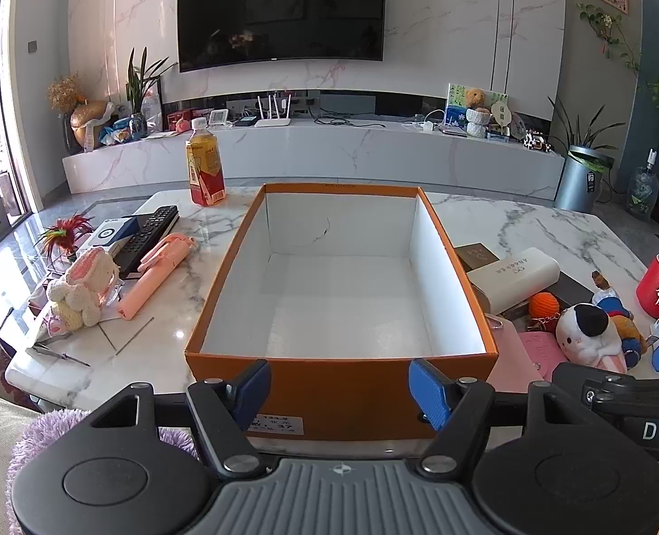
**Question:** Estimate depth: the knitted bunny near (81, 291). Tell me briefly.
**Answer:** Around 34.7 centimeters.

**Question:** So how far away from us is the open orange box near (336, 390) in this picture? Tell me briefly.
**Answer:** Roughly 22.2 centimeters from the viewpoint.

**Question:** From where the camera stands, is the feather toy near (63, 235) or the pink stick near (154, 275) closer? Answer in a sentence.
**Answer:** The pink stick is closest.

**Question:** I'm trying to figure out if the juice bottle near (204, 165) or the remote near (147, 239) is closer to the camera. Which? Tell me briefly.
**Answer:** The remote, by the look of it.

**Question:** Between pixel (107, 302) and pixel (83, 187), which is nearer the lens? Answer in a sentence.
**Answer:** I'd say pixel (107, 302).

